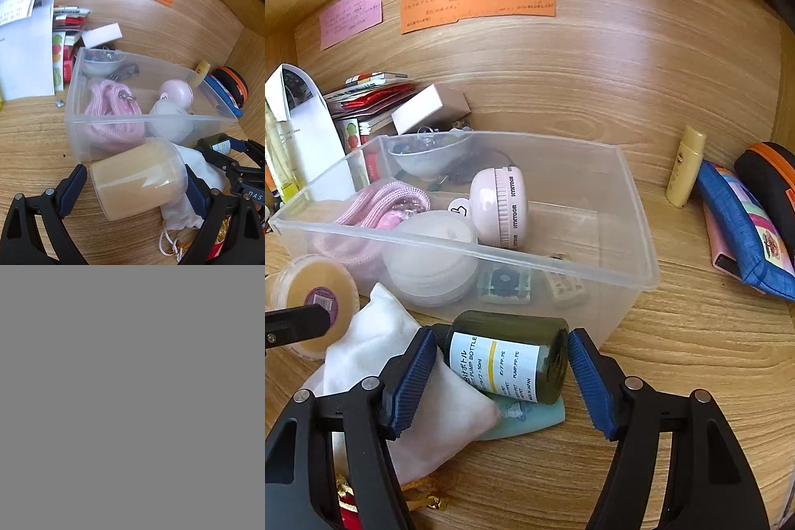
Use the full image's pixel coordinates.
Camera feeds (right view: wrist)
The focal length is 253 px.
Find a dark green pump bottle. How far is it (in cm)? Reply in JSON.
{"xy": [504, 355], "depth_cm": 9.7}
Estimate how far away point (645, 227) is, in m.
0.108
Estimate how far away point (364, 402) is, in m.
0.062
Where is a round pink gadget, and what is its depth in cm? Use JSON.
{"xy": [499, 207], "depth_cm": 15.7}
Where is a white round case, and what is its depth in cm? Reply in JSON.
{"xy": [431, 256], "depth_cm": 11.1}
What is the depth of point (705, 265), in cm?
18.5
